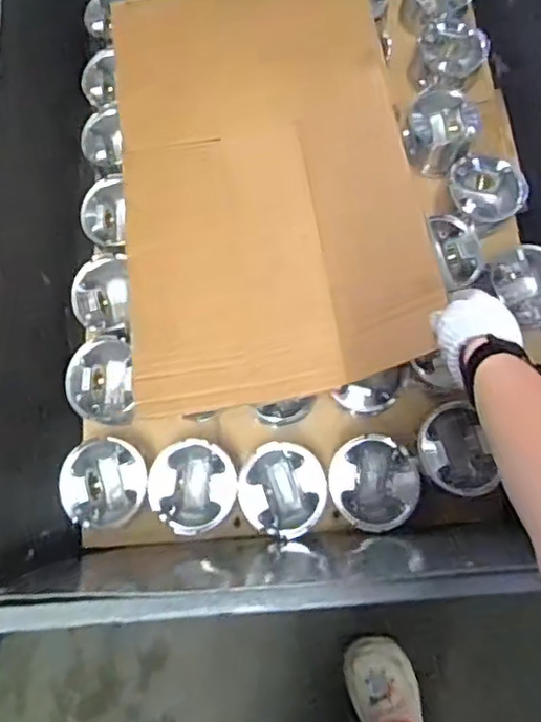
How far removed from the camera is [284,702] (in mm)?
1260

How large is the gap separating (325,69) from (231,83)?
0.156 metres

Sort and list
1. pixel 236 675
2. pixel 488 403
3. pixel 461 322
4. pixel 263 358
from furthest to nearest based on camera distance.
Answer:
pixel 236 675
pixel 263 358
pixel 461 322
pixel 488 403

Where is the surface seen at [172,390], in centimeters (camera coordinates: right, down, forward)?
(-12.9, 3.2, 86.9)

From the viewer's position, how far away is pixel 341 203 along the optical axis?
842mm

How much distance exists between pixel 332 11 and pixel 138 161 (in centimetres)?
41.6

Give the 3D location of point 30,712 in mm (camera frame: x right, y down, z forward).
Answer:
(-418, 588, 1262)

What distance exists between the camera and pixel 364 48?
0.970 metres

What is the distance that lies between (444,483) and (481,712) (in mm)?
402

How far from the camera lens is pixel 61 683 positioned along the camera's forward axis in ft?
4.142

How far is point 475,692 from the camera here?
3.513 feet

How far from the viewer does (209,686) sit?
1.276 metres

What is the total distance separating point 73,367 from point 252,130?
438 millimetres

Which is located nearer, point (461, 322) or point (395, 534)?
point (461, 322)

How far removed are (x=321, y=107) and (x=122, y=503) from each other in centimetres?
63.2

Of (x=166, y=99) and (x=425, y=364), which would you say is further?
(x=166, y=99)

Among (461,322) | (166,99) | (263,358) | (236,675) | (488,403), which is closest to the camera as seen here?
(488,403)

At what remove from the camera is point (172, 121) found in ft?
3.177

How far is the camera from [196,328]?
885mm

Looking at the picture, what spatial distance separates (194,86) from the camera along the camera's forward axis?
99.0cm

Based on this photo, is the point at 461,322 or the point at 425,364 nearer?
the point at 461,322

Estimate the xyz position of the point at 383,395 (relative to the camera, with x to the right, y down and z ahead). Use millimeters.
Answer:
(152, 38, 902)

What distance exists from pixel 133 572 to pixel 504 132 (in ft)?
2.948
